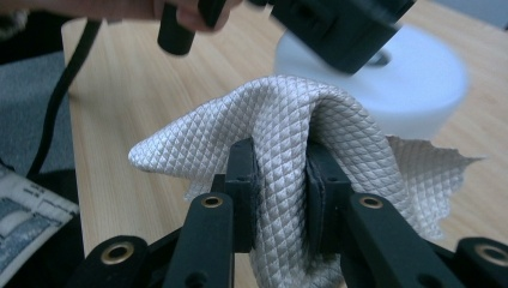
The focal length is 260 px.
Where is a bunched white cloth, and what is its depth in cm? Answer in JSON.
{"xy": [288, 131], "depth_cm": 8.3}
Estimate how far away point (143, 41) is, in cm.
36.8
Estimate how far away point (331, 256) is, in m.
0.08
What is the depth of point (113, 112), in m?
0.27
